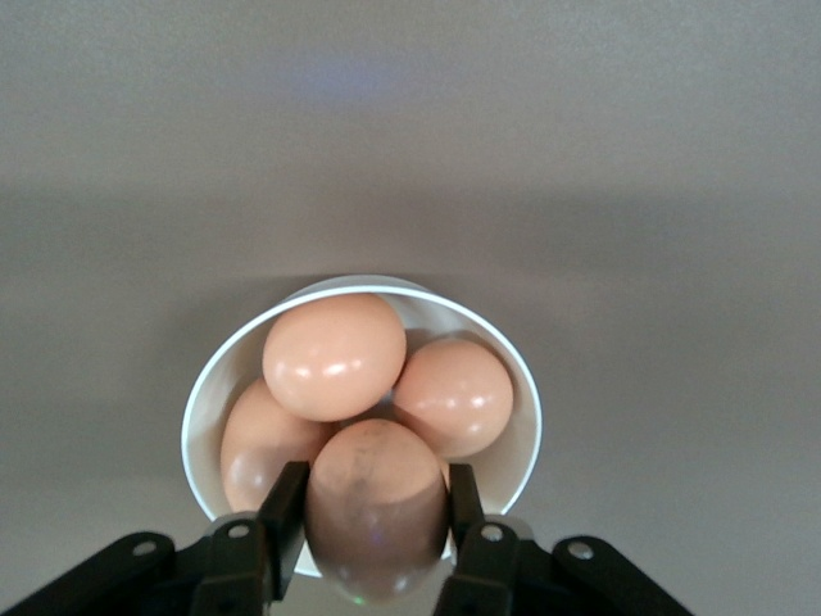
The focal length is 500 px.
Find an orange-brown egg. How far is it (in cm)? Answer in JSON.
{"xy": [454, 388], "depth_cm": 15.9}
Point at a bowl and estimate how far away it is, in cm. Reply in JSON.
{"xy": [503, 467], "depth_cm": 17.7}
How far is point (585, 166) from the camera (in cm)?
18.2
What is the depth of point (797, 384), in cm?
23.3
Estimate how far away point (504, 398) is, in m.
0.163
